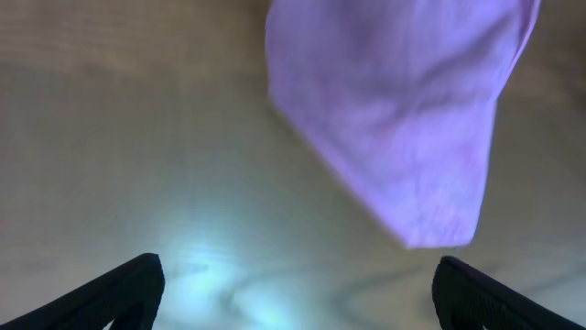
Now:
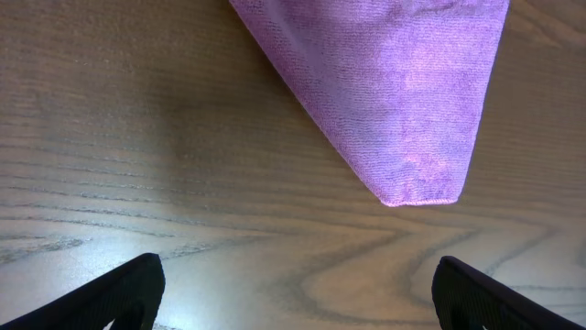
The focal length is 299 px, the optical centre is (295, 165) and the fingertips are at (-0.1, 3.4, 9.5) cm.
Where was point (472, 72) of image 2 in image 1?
[474, 141]
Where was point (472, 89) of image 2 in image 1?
[475, 153]
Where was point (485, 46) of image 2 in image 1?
[481, 122]
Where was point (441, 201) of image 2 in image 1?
[454, 242]
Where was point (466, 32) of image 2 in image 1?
[463, 114]
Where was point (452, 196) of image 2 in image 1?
[464, 238]
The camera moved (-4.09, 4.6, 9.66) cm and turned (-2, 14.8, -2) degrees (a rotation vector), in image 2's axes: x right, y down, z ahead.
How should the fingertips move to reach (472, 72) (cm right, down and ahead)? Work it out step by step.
In image 1: (474, 141)
Lens distortion: small
With the camera's turn undone = (474, 141) rotated by (2, -14.8, 2) degrees = (382, 138)
Disparity in x = 382 - 472 = -90 px
Pixels from centre = 382 - 295 = 87 px
Depth = (focal length * move right - pixels from centre * move ahead) / disparity = (299 * (-4.09) - 87 * 9.66) / (-90) = (-1222.91 - 840.42) / (-90) = -2063.33 / (-90) = 22.9 cm
Right of the camera ≈ 13.8 cm
Down from the camera ≈ -7.2 cm
Offset = (right, down, depth) - fingertips = (13.8, -7.2, 22.9) - (-0.1, 3.4, 9.5) = (13.9, -10.6, 13.4) cm
Would the fingertips close on that exact spot? no
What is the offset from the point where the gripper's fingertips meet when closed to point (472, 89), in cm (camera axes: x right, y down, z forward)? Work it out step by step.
In image 1: (475, 153)
Lens distortion: small
With the camera's turn undone = (475, 153) rotated by (2, -14.8, 2) degrees = (383, 149)
Disparity in x = 383 - 472 = -89 px
Pixels from centre = 383 - 295 = 88 px
Depth = (focal length * move right - pixels from centre * move ahead) / disparity = (299 * (-4.09) - 88 * 9.66) / (-89) = (-1222.91 - 850.08) / (-89) = -2072.99 / (-89) = 23.3 cm
Right of the camera ≈ 14.0 cm
Down from the camera ≈ -6.0 cm
Offset = (right, down, depth) - fingertips = (14.0, -6.0, 23.3) - (-0.1, 3.4, 9.5) = (14.1, -9.4, 13.8) cm
Would the fingertips close on that exact spot? no
